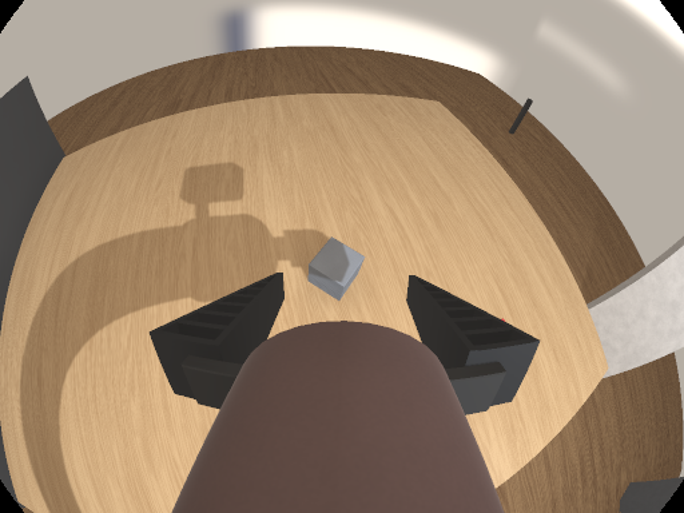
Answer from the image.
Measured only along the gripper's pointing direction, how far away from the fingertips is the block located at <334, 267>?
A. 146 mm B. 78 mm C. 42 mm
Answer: B
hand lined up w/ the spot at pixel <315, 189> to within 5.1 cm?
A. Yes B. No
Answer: B
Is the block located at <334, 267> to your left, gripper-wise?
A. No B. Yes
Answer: B
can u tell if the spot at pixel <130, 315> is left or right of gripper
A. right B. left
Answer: B
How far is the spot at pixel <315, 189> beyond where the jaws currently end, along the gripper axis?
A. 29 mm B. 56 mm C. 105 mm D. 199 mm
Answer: D
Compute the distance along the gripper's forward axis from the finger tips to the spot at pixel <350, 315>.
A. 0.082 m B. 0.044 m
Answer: A
